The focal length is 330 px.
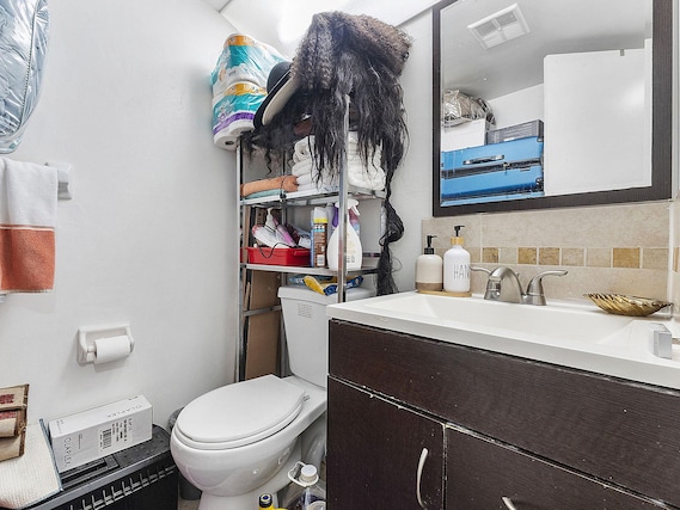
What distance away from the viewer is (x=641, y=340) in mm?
643

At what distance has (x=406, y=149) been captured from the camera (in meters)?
1.33

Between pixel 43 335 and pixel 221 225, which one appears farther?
pixel 221 225

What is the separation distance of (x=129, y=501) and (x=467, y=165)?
1.57 meters

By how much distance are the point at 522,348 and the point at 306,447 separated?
1.04 m

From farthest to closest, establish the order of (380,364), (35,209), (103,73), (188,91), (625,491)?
(188,91)
(103,73)
(35,209)
(380,364)
(625,491)

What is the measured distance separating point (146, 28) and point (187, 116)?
0.36m

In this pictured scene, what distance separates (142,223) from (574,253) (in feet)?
5.02

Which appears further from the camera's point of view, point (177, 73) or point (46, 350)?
point (177, 73)

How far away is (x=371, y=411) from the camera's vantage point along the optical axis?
2.61ft

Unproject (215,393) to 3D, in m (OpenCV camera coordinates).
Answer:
(-0.48, 0.53, 1.25)

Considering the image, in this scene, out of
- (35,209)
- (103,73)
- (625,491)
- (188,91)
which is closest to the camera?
(625,491)

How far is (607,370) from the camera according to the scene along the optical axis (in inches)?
20.0

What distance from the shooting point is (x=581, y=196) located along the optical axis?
95cm

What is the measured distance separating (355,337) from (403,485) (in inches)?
13.1

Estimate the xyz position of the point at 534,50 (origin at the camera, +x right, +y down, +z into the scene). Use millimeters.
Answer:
(590, -621, 1034)

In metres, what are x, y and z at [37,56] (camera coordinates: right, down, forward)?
(-0.89, -0.58, 0.93)

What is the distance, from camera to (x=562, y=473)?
537 mm

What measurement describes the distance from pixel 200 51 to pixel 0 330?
4.48 feet

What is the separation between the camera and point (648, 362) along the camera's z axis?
1.57ft

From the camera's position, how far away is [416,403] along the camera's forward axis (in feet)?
2.33

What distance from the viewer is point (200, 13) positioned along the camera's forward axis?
152 centimetres
